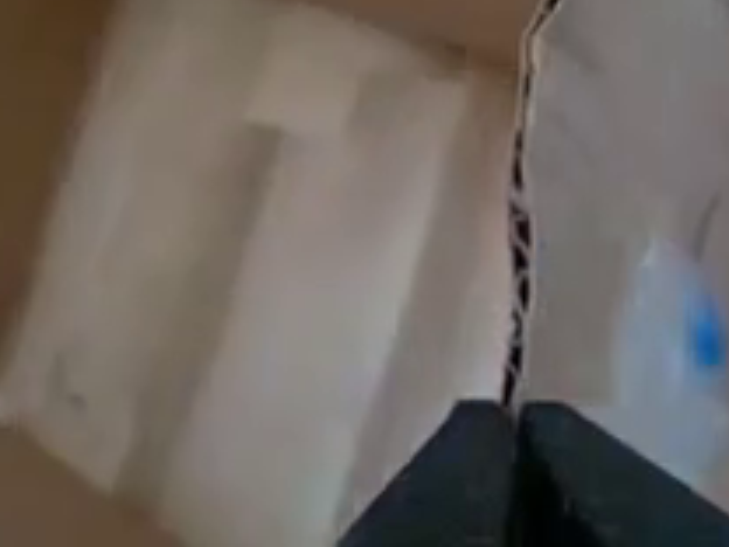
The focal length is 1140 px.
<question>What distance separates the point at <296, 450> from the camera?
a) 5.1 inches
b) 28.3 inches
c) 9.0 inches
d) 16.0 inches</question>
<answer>d) 16.0 inches</answer>
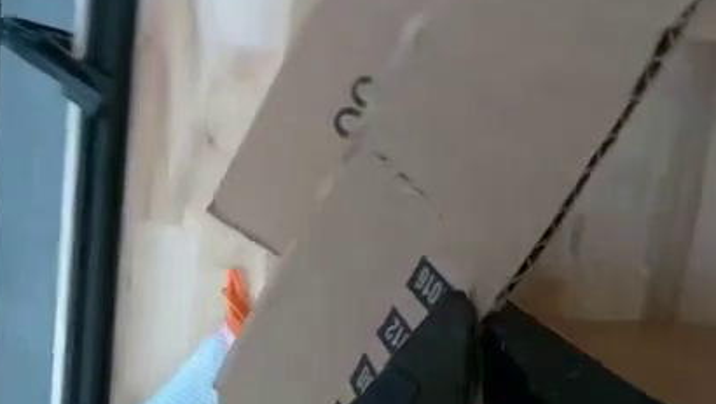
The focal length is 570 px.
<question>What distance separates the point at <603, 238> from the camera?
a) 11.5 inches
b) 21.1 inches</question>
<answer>a) 11.5 inches</answer>
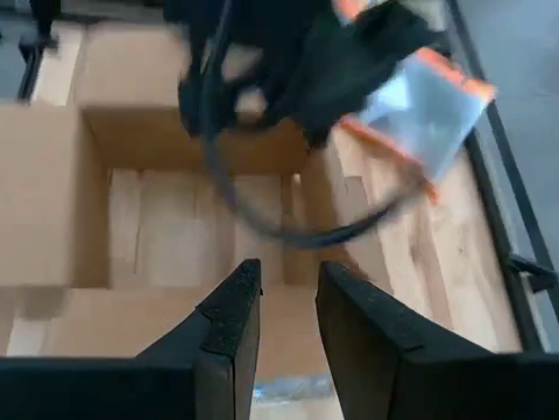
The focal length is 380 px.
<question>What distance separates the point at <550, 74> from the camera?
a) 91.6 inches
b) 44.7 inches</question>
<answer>a) 91.6 inches</answer>
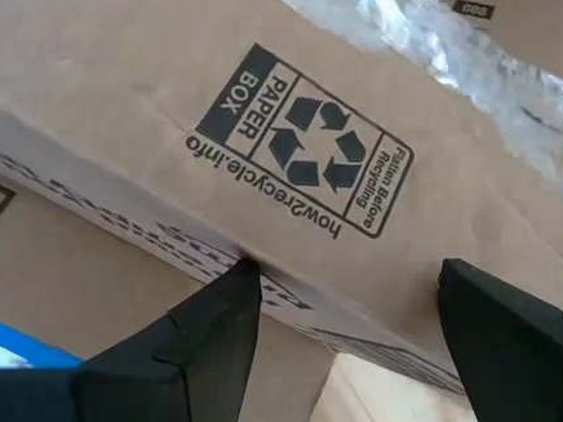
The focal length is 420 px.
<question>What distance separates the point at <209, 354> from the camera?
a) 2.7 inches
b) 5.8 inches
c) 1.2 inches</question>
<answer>a) 2.7 inches</answer>
